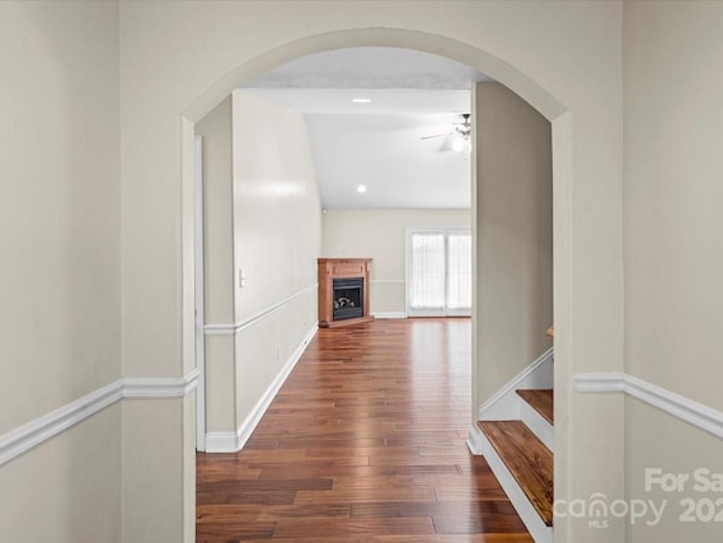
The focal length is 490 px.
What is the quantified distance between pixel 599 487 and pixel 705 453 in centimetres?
49

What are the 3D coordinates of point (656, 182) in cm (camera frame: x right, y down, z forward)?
(97, -29, 160)

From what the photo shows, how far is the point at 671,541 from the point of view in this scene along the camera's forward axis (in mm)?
1561

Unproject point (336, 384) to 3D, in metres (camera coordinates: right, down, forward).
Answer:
(-0.26, 1.15, 5.01)

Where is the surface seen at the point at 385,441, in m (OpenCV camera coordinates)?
(0.17, 1.20, 3.44)

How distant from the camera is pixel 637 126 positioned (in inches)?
67.3

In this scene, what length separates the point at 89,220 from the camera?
62.2 inches

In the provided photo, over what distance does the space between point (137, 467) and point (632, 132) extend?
7.04 feet

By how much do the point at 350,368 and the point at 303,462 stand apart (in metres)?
2.65

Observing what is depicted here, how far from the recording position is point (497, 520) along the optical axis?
241cm

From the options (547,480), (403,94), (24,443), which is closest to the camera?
(24,443)

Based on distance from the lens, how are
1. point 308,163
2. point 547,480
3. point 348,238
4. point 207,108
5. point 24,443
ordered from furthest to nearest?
1. point 348,238
2. point 308,163
3. point 547,480
4. point 207,108
5. point 24,443

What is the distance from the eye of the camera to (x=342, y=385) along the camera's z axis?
495cm

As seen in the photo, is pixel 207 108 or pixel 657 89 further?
pixel 207 108

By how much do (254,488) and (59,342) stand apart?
1.72 m

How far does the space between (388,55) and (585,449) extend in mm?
2486

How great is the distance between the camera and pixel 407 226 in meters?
10.4

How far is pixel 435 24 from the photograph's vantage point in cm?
178

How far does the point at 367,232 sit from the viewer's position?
34.2 feet

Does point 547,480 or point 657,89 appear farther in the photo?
point 547,480

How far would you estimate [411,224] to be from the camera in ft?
34.2

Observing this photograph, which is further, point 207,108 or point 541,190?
point 541,190

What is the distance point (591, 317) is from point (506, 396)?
1583 millimetres
